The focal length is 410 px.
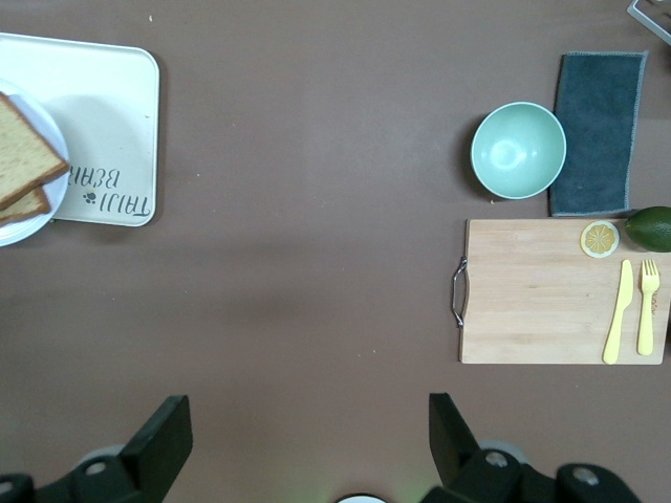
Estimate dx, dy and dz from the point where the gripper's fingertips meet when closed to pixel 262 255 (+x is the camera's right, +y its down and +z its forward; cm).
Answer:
(-10.9, -5.7, 48.3)

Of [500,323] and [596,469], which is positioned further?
[500,323]

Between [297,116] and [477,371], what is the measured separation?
0.502 meters

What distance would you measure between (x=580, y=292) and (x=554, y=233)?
10.8 cm

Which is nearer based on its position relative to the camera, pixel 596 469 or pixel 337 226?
pixel 596 469

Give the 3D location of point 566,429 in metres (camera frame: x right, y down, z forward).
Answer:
(0.391, 0.301, 0.687)

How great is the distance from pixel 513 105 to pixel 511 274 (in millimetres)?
253

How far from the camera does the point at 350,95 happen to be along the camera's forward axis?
0.607m

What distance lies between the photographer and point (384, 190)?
62.8cm

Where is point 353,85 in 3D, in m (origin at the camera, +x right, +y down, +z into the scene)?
(0.024, -0.251, 0.604)

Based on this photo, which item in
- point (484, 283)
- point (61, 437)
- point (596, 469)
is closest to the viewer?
point (596, 469)

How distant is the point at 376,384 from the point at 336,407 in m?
0.081

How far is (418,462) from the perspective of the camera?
70.2cm

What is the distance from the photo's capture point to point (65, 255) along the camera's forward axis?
64.8cm

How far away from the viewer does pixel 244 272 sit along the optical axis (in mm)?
652

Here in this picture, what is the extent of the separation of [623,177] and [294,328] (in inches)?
22.34

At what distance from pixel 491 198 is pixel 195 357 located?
544 millimetres

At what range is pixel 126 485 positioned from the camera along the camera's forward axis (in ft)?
0.311

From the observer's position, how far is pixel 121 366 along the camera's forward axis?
67.9cm

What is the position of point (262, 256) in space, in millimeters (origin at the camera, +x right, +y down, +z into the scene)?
(-120, 5, 647)

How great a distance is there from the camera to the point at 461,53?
0.595 metres

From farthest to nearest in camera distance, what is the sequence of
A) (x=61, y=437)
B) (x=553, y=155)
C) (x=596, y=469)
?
(x=61, y=437) > (x=553, y=155) > (x=596, y=469)

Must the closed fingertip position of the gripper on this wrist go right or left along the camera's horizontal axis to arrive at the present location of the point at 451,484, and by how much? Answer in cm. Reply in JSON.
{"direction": "right", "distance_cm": 3.7}

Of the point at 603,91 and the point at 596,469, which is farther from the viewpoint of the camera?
the point at 603,91

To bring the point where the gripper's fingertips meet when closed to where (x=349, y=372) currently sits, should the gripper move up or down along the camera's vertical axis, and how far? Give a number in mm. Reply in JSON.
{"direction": "down", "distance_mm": 139}

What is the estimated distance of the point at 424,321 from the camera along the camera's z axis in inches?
25.98

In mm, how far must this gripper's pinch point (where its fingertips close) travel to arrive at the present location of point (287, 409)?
568
